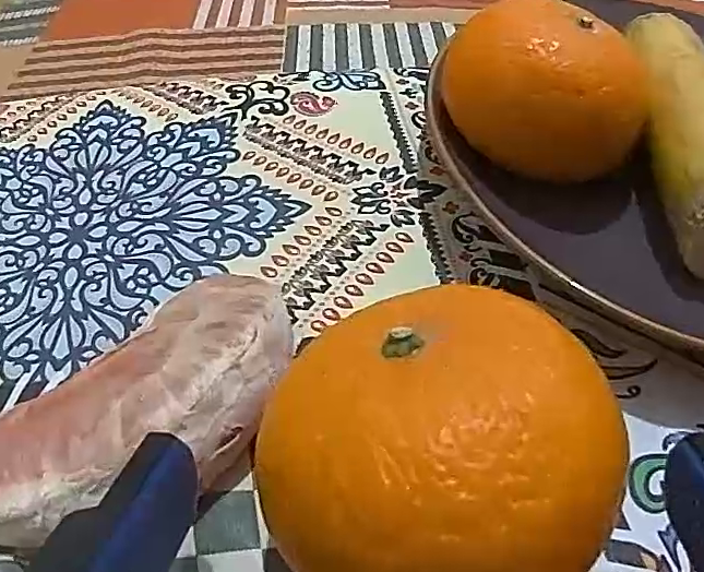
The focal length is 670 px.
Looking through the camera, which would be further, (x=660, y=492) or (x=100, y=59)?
(x=100, y=59)

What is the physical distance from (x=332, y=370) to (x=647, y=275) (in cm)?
10.8

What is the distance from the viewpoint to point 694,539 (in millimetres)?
90

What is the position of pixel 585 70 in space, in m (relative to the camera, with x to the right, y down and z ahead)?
(0.063, -0.059, 0.168)

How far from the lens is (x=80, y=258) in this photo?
0.197 meters

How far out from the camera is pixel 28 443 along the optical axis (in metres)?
0.136

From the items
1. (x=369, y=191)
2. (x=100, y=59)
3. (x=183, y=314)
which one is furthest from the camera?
(x=100, y=59)

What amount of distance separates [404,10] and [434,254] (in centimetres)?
54.9

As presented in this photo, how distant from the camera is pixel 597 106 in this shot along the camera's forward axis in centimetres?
16.9

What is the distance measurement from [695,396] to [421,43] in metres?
0.535

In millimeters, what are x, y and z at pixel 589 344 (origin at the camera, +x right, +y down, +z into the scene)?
(64, 16, 174)

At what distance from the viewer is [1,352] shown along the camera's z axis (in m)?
0.174

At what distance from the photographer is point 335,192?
8.46 inches

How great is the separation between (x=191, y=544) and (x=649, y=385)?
122 mm

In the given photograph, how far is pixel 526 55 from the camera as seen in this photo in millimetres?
170

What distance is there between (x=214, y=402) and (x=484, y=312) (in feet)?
0.207

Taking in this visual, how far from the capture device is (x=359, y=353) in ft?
0.354

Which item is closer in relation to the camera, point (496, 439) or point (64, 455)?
point (496, 439)

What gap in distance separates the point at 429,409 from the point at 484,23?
13.0 cm

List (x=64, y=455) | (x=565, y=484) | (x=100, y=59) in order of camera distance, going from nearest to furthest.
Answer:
(x=565, y=484) → (x=64, y=455) → (x=100, y=59)

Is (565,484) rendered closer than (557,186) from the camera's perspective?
Yes

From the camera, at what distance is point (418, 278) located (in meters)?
0.191

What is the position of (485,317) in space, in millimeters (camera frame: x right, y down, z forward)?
(22, 5, 109)
